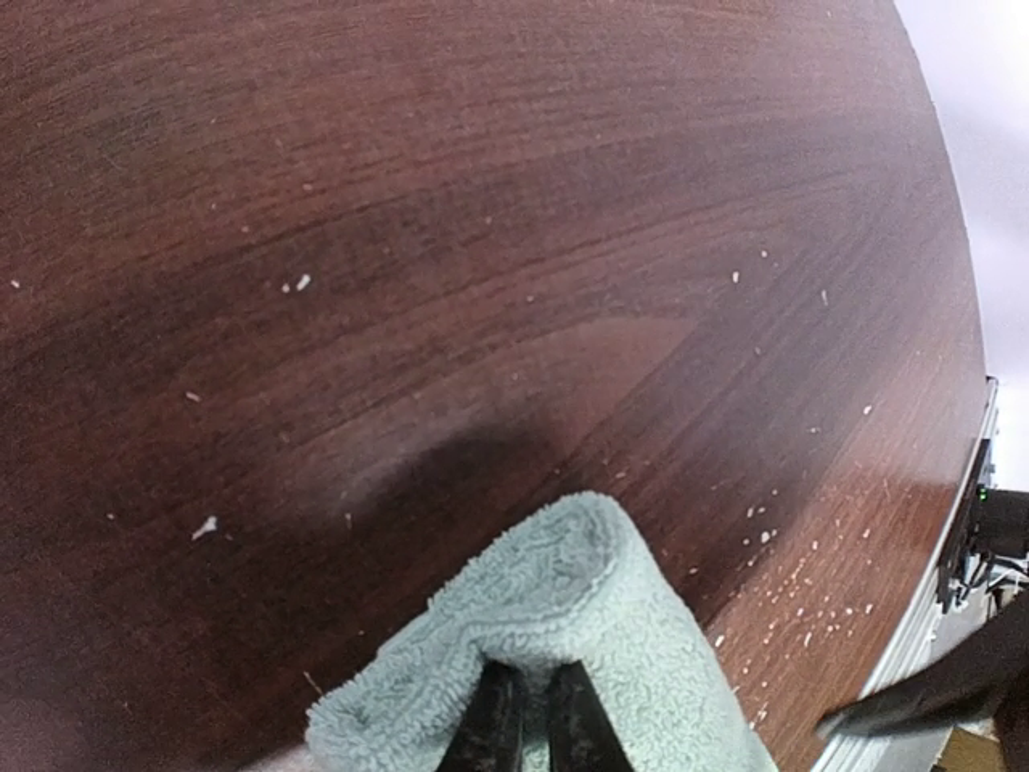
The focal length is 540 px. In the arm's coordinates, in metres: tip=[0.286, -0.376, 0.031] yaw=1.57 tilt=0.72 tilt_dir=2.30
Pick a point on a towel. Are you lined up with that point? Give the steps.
Towel: at (569, 587)
Going straight down, the gripper lands at: (474, 639)
Offset right in the image: about 0.003 m
Offset up in the image: about 0.021 m
Image right, in the arm's axes = (cos(yaw), sin(yaw)) = (cos(1.57), sin(1.57)) = (0.001, 1.000)
Image up, in the arm's axes = (-sin(yaw), cos(yaw)) = (-1.000, 0.001)
Move = offset right * image right + offset up * image up = 0.003 * (0.001, 1.000) + 0.021 * (-1.000, 0.001) = (-0.021, 0.003) m
Goal = tip + move = (0.286, -0.376) + (-0.021, 0.003) = (0.265, -0.373) m
Distance to move = sqrt((-0.021)^2 + 0.003^2) = 0.021 m
Lined up (within 0.02 m)? 0.021 >= 0.02, so no
